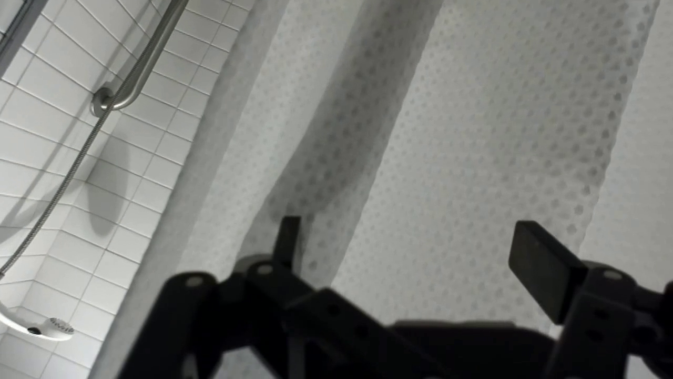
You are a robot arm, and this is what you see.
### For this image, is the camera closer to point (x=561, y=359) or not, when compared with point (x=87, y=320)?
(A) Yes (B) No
A

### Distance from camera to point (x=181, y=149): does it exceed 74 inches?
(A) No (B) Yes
A

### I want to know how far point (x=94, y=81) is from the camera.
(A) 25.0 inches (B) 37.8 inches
B

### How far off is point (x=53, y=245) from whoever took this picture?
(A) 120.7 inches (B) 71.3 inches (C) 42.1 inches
C

